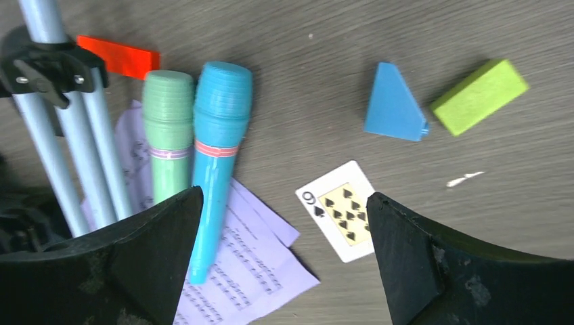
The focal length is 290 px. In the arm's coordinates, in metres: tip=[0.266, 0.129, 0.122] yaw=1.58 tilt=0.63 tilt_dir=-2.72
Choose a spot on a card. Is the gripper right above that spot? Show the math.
Card: pixel (334, 196)
Going straight down, the gripper lands at: (322, 144)
Offset right in the image ≈ 0.013 m
Offset up in the image ≈ -0.049 m
Image right, in the arm's axes = (cos(yaw), sin(yaw)) = (cos(1.58), sin(1.58)) = (-0.009, 1.000)
Image up, in the arm's axes = (-sin(yaw), cos(yaw)) = (-1.000, -0.009)
Move = offset right * image right + offset up * image up = 0.013 * (-0.009, 1.000) + (-0.049) * (-1.000, -0.009) = (0.049, 0.013) m
Target = tip + move = (0.266, 0.129) + (0.049, 0.013) = (0.315, 0.142) m
Distance to move = sqrt(0.049^2 + 0.013^2) = 0.051 m
Lined up (within 0.02 m)? 0.051 >= 0.02, so no
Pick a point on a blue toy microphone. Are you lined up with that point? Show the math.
Blue toy microphone: pixel (224, 94)
Going straight down, the gripper lands at: (322, 144)
Offset right in the image ≈ -0.066 m
Offset up in the image ≈ 0.044 m
Image right, in the arm's axes = (cos(yaw), sin(yaw)) = (cos(1.58), sin(1.58)) = (-0.009, 1.000)
Image up, in the arm's axes = (-sin(yaw), cos(yaw)) = (-1.000, -0.009)
Move = offset right * image right + offset up * image up = -0.066 * (-0.009, 1.000) + 0.044 * (-1.000, -0.009) = (-0.043, -0.066) m
Target = tip + move = (0.266, 0.129) + (-0.043, -0.066) = (0.223, 0.063) m
Distance to move = sqrt((-0.043)^2 + (-0.066)^2) = 0.079 m
Lined up (within 0.02 m)? 0.079 >= 0.02, so no
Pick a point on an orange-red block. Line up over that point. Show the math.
Orange-red block: pixel (130, 61)
Going straight down, the gripper lands at: (322, 144)
Offset right in the image ≈ -0.168 m
Offset up in the image ≈ 0.068 m
Image right, in the arm's axes = (cos(yaw), sin(yaw)) = (cos(1.58), sin(1.58)) = (-0.009, 1.000)
Image up, in the arm's axes = (-sin(yaw), cos(yaw)) = (-1.000, -0.009)
Move = offset right * image right + offset up * image up = -0.168 * (-0.009, 1.000) + 0.068 * (-1.000, -0.009) = (-0.066, -0.169) m
Target = tip + move = (0.266, 0.129) + (-0.066, -0.169) = (0.200, -0.040) m
Distance to move = sqrt((-0.066)^2 + (-0.169)^2) = 0.181 m
Lined up before moving (within 0.02 m)? 0.181 >= 0.02, so no
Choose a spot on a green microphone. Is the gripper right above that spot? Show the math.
Green microphone: pixel (168, 86)
Going straight down, the gripper lands at: (322, 144)
Offset right in the image ≈ -0.113 m
Offset up in the image ≈ 0.049 m
Image right, in the arm's axes = (cos(yaw), sin(yaw)) = (cos(1.58), sin(1.58)) = (-0.009, 1.000)
Image up, in the arm's axes = (-sin(yaw), cos(yaw)) = (-1.000, -0.009)
Move = offset right * image right + offset up * image up = -0.113 * (-0.009, 1.000) + 0.049 * (-1.000, -0.009) = (-0.048, -0.113) m
Target = tip + move = (0.266, 0.129) + (-0.048, -0.113) = (0.218, 0.016) m
Distance to move = sqrt((-0.048)^2 + (-0.113)^2) = 0.123 m
Lined up (within 0.02 m)? 0.123 >= 0.02, so no
